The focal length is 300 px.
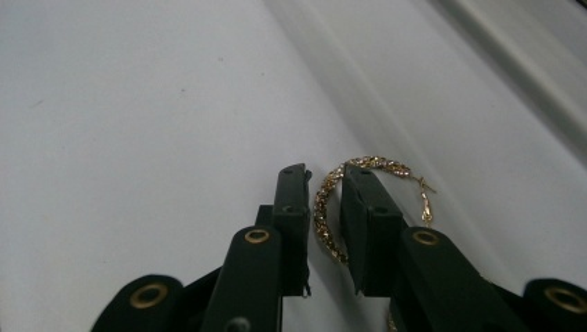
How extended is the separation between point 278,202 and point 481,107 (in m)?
0.10

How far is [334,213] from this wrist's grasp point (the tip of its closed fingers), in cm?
1.4

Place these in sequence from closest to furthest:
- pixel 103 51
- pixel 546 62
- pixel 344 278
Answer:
1. pixel 344 278
2. pixel 546 62
3. pixel 103 51

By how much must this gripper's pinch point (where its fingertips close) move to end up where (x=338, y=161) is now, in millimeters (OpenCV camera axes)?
(9, -9, 9)

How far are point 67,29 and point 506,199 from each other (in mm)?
224

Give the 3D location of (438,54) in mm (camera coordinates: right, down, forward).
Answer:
(65, -50, 133)

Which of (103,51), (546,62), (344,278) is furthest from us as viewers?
(103,51)

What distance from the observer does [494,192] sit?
0.363ft

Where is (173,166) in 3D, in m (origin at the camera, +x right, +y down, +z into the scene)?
(-0.051, 0.000, 0.128)

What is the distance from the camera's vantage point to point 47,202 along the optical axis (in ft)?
0.42

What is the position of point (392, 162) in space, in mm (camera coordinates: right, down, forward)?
(39, -1, 118)

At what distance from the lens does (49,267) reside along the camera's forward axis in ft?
0.39

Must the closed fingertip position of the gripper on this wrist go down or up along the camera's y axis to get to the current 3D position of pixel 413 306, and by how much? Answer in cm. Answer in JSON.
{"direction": "down", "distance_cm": 2.2}

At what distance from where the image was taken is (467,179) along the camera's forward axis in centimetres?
11.3

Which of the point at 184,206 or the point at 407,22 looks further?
the point at 407,22

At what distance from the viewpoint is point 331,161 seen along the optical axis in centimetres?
12.1

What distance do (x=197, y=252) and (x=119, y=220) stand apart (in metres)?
0.04

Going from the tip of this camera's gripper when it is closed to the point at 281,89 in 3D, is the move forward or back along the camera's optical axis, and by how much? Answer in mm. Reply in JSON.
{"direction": "forward", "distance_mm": 23}

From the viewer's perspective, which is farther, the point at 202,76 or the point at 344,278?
the point at 202,76

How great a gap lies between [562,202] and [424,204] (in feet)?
0.16

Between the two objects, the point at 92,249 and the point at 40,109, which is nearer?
the point at 92,249

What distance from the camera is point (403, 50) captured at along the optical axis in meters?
0.14

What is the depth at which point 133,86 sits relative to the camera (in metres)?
0.14

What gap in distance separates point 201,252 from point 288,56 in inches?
3.74

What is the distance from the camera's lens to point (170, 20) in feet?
0.52

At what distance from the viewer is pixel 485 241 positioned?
10.5 cm

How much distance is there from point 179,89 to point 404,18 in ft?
0.37
